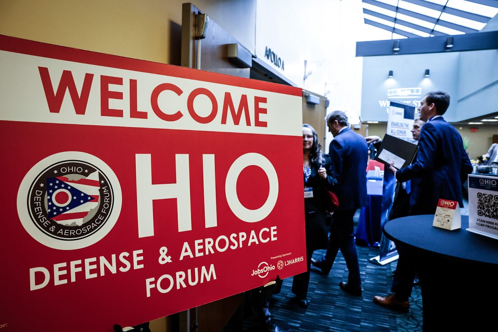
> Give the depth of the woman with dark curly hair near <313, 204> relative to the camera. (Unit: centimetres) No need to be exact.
approximately 277 cm
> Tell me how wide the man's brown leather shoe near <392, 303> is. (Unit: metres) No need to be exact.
approximately 0.13 m
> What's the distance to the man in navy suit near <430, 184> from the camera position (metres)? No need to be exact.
approximately 2.77 m
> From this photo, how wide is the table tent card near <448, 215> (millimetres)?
approximately 158 mm
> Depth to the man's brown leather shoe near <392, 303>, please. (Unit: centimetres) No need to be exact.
approximately 296 cm
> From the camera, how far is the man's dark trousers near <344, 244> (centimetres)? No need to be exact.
approximately 318 cm
